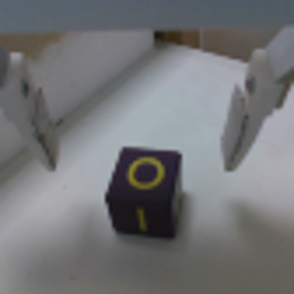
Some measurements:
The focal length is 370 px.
Q: What's the grasp width for the purple block seen at (145, 197) (millimeters)? Number only.
A: 33
